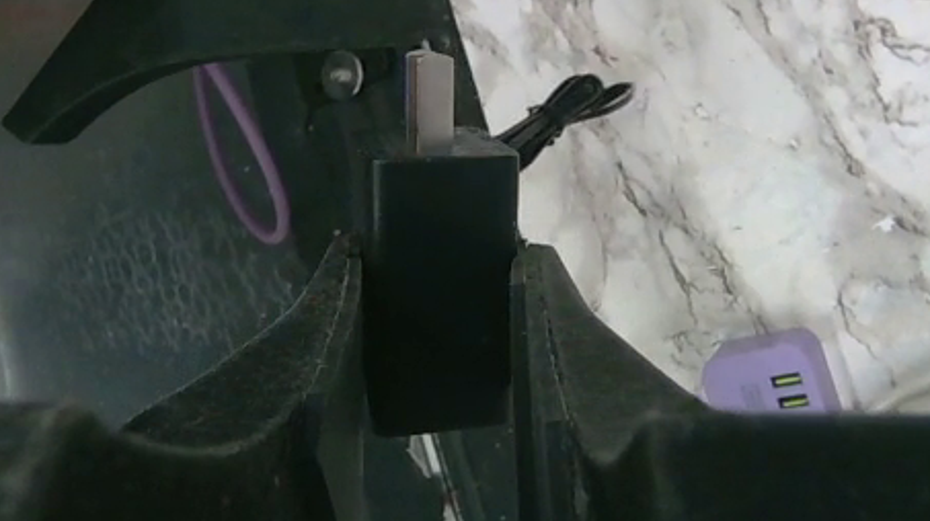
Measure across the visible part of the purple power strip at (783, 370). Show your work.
Real span ≈ 5.2 cm
Edge pixels: (705, 370), (828, 370)
Span in pixels = 828 - 705 = 123 px
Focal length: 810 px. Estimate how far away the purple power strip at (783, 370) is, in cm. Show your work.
Depth = focal length * real span / span in pixels = 810 * 5.2 / 123 = 34.2 cm
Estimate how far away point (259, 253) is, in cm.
53.0
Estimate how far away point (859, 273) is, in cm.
35.8
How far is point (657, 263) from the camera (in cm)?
40.3
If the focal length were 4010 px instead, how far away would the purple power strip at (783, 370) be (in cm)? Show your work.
Depth = focal length * real span / span in pixels = 4010 * 5.2 / 123 = 169.5 cm
